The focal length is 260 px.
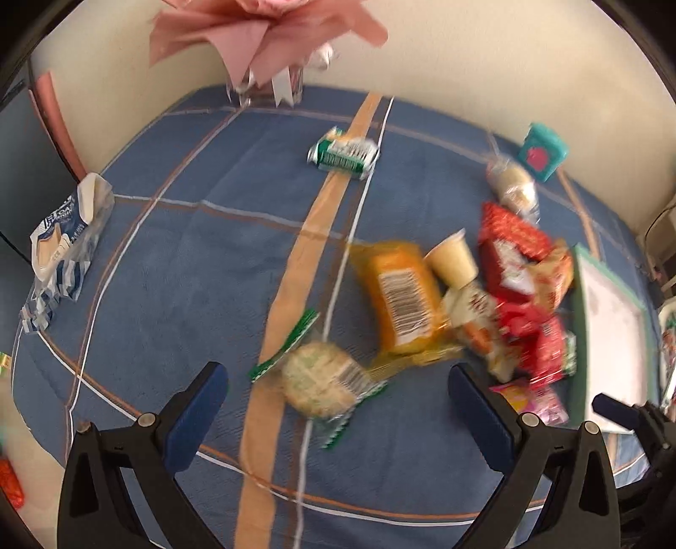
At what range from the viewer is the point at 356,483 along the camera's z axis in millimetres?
145

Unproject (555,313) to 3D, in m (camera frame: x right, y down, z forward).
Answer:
(0.246, 0.026, 0.216)

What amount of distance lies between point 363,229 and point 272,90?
289mm

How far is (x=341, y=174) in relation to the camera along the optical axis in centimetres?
26.7

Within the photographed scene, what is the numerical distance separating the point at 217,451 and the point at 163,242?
19.7 centimetres

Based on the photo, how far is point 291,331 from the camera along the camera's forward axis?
189 mm

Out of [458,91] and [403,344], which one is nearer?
[403,344]

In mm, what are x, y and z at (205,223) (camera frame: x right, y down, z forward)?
(-128, -66, 226)

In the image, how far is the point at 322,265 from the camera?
0.706ft

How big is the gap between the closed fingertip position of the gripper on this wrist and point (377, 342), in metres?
0.068

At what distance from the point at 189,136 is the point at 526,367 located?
48.2cm

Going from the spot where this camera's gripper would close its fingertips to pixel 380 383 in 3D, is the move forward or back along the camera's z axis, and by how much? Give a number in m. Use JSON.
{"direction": "forward", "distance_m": 0.038}

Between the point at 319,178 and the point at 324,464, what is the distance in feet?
0.866

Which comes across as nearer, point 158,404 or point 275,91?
point 158,404

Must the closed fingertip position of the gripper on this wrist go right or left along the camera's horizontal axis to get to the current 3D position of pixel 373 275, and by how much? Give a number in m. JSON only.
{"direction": "right", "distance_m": 0.025}

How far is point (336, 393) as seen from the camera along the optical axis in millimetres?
157

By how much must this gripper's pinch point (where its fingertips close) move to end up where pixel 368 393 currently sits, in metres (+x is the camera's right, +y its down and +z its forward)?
(0.021, 0.033, 0.031)

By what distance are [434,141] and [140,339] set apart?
43.2cm

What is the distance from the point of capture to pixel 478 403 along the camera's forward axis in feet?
0.250

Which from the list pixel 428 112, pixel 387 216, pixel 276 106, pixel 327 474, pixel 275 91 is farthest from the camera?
pixel 428 112

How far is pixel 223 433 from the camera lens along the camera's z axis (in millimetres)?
152

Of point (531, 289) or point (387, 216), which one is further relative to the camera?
point (387, 216)

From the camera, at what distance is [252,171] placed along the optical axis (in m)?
0.261

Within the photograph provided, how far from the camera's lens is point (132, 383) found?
0.156 m

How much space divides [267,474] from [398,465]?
0.304ft

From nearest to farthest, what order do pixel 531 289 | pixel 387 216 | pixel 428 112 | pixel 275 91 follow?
pixel 531 289, pixel 387 216, pixel 275 91, pixel 428 112

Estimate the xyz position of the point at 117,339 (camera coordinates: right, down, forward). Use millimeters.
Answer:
(-198, 44, 170)
